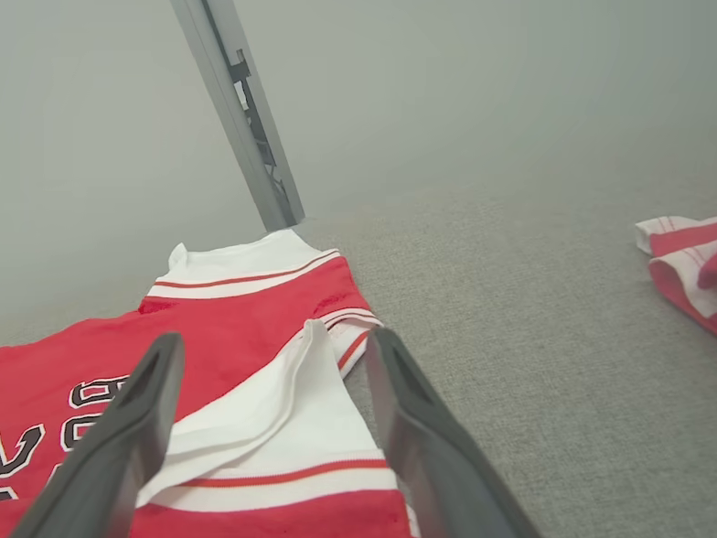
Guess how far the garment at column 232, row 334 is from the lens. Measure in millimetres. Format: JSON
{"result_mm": 271}
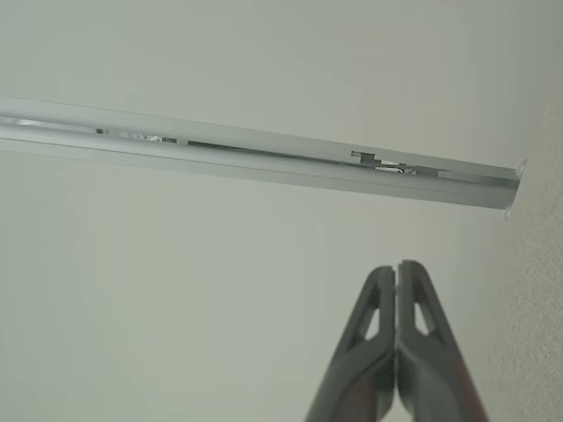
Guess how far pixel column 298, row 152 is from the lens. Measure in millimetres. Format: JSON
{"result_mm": 693}
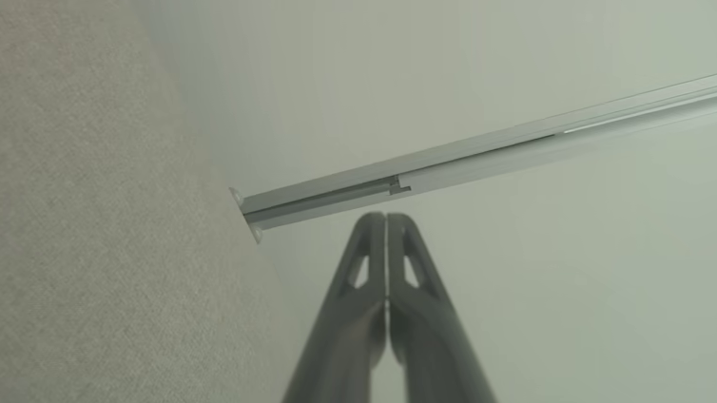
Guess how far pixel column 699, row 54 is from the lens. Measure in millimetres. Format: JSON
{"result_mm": 607}
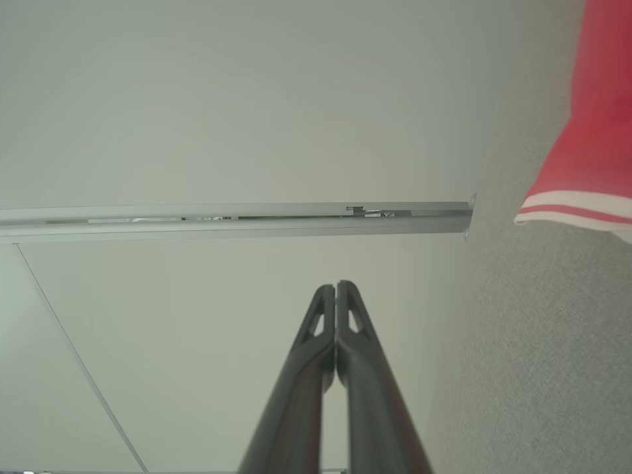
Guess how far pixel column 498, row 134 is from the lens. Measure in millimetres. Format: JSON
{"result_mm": 313}
